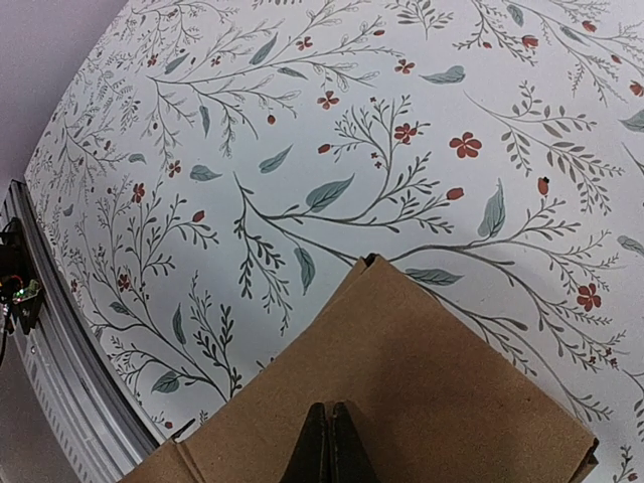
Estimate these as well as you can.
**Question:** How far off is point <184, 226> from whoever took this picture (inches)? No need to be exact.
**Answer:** 9 in.

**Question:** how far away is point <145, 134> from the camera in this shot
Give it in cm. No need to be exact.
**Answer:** 28 cm.

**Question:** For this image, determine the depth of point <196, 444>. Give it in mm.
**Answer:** 98 mm.

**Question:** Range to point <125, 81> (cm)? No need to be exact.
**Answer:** 32 cm.

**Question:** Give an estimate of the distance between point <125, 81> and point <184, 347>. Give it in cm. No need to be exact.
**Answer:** 31 cm.

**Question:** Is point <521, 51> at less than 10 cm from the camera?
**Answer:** No.

